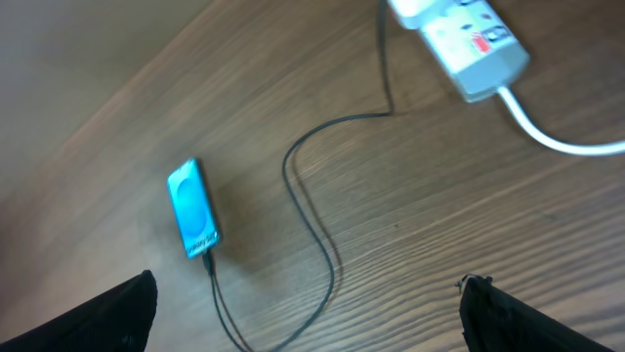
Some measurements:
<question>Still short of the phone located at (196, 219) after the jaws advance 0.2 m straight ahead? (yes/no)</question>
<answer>Yes</answer>
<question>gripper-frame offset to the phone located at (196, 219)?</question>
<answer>Using the gripper's own axes, the move from the fingertips to the phone located at (196, 219) is 0.172 m to the left, 0.187 m down and 0.332 m forward.</answer>
